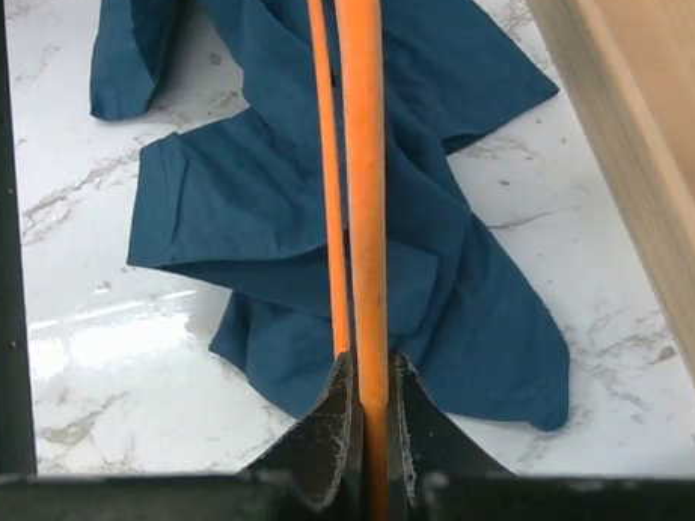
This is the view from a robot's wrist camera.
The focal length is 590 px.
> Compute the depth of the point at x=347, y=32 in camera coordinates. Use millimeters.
Around 91 millimeters.
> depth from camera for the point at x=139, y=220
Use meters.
That's 0.301 meters.
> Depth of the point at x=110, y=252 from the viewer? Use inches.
About 15.0 inches.
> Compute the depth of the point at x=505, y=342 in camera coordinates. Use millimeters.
I'd say 346 millimeters.
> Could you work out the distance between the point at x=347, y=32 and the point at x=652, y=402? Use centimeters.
Just about 34.6 centimeters.
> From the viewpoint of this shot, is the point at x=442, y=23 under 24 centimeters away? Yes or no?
no
